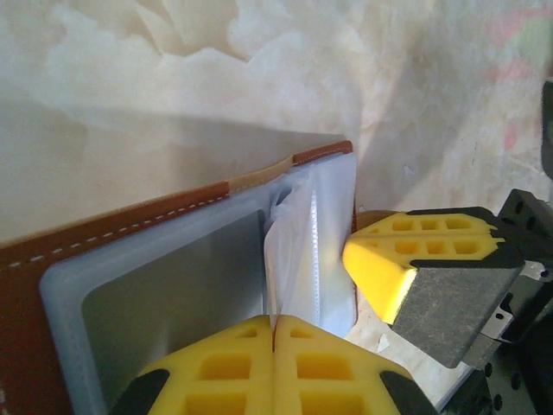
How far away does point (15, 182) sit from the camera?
0.088 m

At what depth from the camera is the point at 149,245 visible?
10.2 cm

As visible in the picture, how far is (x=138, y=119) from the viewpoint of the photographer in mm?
106

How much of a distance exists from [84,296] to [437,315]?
0.131m

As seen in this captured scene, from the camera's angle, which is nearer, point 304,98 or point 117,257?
point 117,257

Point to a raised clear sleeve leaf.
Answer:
[293, 252]

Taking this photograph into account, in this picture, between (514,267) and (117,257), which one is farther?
(514,267)

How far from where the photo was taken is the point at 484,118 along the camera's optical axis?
29.6cm

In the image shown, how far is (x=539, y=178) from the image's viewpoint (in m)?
0.454

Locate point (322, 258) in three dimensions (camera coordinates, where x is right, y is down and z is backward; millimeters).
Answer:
(23, 22, -154)

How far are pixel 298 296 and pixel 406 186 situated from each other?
0.119m

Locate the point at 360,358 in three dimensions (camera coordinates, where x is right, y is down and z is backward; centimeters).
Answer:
(1.8, 3.0, -6.8)

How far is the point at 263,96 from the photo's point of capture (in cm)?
13.6

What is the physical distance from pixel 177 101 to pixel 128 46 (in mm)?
21

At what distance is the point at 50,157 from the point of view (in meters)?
0.092

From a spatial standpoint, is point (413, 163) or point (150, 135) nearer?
point (150, 135)

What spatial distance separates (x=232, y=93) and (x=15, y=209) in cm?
7.8

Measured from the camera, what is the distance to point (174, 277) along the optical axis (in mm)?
107
